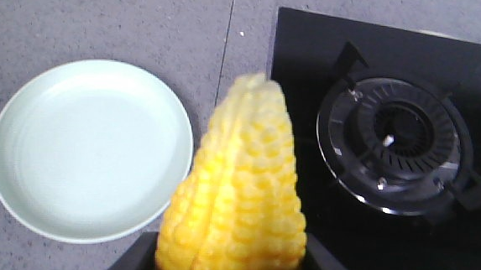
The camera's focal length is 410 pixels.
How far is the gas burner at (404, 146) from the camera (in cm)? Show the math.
True size ≈ 17.0 cm
Endpoints: (318, 132), (471, 158)
Size in pixels = √((471 − 318)² + (158 − 132)²) = 155 px
Depth = focal length × true size ÷ size in pixels = 410 × 17.0 ÷ 155 = 45.0 cm
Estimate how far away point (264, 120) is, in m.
0.098
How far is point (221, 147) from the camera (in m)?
0.098
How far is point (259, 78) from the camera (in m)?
0.113
